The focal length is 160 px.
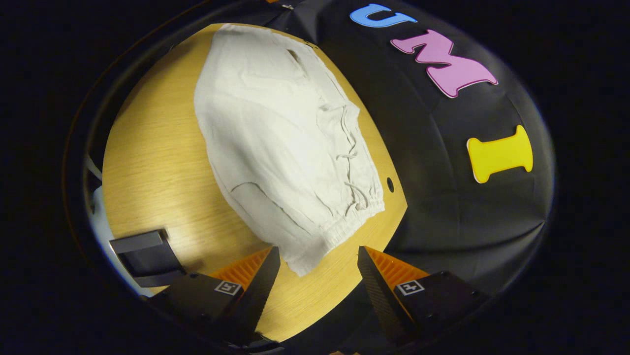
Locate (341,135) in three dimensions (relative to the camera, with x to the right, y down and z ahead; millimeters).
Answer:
(58, -116, 335)

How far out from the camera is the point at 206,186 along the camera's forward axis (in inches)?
5.10

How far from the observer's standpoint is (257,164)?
16.6 cm

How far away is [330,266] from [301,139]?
221 millimetres

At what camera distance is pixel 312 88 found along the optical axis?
0.312 m

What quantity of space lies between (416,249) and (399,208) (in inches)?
10.97

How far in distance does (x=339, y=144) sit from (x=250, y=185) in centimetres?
21.8

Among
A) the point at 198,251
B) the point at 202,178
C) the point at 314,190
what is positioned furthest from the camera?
the point at 314,190

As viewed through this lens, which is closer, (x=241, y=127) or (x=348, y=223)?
(x=241, y=127)

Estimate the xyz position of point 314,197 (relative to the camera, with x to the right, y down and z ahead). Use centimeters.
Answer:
(-0.2, 2.4, 21.1)

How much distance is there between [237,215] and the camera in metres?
0.144

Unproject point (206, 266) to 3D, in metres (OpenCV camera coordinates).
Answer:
(-0.104, 0.092, 0.100)

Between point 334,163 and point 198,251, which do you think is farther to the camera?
point 334,163

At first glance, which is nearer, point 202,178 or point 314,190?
point 202,178

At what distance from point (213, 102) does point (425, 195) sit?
68.2 cm

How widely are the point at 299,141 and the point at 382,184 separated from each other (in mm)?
314

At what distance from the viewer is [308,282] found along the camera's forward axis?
167 mm

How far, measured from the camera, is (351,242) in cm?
25.0

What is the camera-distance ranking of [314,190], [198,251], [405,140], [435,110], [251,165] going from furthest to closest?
[405,140]
[435,110]
[314,190]
[251,165]
[198,251]

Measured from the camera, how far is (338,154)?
295 millimetres

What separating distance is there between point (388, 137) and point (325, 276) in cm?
59.3

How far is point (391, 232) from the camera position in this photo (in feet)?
1.292

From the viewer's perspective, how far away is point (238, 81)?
166mm
